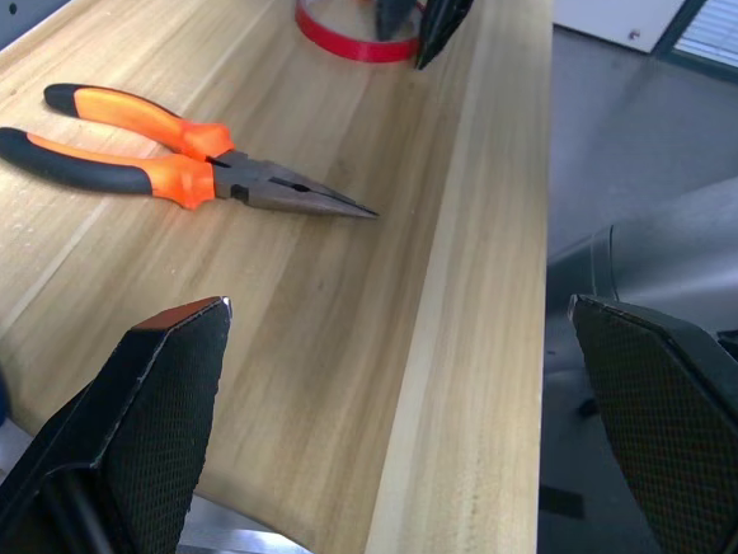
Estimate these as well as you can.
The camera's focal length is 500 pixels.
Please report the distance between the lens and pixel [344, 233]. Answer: Pixel [344, 233] sits about 21.1 cm away.
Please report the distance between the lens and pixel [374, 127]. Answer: Pixel [374, 127] sits about 25.8 cm away.
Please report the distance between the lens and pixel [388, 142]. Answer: Pixel [388, 142] sits about 25.2 cm away.
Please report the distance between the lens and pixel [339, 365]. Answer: Pixel [339, 365] sits about 17.7 cm away.
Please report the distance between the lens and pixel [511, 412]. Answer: Pixel [511, 412] sits about 18.1 cm away.
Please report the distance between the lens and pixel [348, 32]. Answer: Pixel [348, 32] sits about 30.9 cm away.
